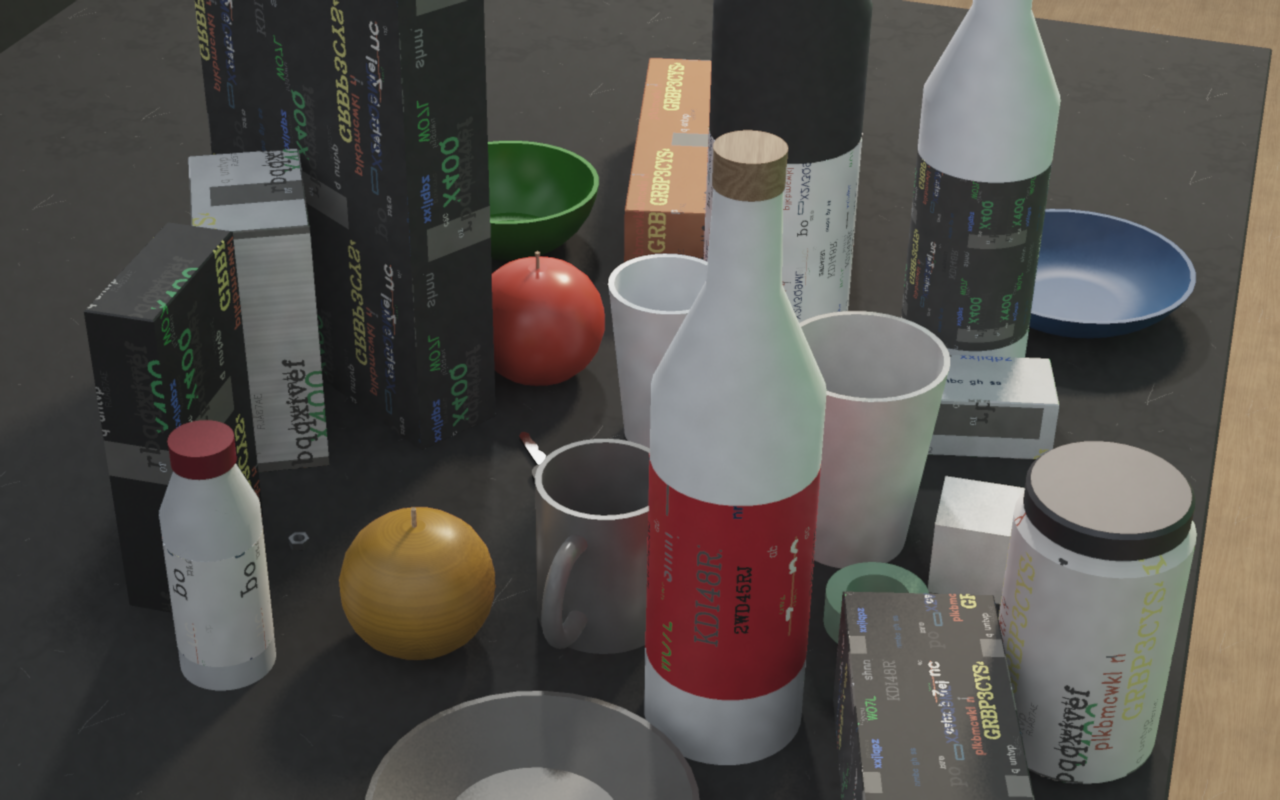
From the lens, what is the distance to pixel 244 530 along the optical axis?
951mm

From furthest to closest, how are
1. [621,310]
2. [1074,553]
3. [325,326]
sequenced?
[325,326] > [621,310] > [1074,553]

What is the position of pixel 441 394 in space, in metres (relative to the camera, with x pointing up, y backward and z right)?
(0.003, -1.157, -0.113)

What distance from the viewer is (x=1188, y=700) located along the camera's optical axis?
2.165 m

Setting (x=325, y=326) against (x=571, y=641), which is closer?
(x=571, y=641)

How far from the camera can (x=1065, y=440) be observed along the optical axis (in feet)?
3.887

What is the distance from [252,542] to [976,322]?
0.450m

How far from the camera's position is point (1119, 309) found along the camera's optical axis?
130.3 cm

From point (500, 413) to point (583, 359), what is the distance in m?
0.058

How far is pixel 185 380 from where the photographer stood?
986 mm

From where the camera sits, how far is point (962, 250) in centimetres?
115.5

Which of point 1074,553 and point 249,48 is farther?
point 249,48

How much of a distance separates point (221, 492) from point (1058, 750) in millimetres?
402

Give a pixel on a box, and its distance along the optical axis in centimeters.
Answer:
[167,381], 96.6 centimeters

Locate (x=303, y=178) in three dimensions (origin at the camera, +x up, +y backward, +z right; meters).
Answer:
(0.125, -1.154, -0.190)

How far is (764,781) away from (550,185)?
22.39 inches

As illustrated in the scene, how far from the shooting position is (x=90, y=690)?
0.991 m

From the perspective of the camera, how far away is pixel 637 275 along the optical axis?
3.791 feet
